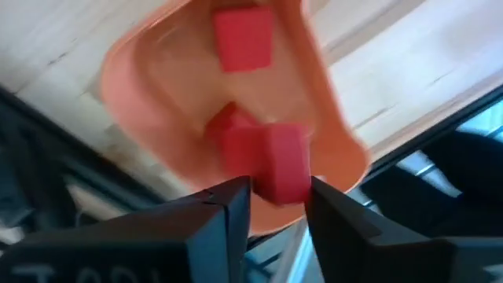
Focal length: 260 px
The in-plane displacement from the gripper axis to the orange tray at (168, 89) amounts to 7 cm left and 3 cm up.
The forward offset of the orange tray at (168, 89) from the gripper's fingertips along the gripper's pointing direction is 8 cm.
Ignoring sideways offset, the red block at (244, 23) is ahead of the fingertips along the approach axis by 6 cm.
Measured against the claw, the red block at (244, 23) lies left.
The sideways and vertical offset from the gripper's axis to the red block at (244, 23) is 2 cm left and 7 cm up.
